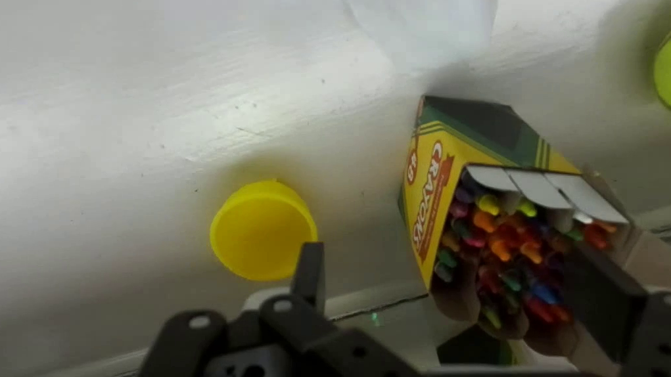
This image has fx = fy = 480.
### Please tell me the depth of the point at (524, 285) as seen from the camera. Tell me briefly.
That's 21.6 cm.

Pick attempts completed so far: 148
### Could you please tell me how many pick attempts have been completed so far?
148 pick attempts

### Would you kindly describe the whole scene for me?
A pale surface holds a yellow cup-like object and an open box of crayons in many colours. Black gripper parts reach in from the bottom and right, and a yellow-green object is partly visible at the right edge. Something thin and whitish lies near the top.

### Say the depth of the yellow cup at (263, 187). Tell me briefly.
The yellow cup at (263, 187) sits about 27.7 cm away.

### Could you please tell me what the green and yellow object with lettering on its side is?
It is an open box of crayons.

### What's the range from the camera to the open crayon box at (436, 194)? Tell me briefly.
I'd estimate 23.2 cm.

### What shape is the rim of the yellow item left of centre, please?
Round, like a circle.

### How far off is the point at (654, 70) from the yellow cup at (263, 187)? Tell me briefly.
~22.2 cm

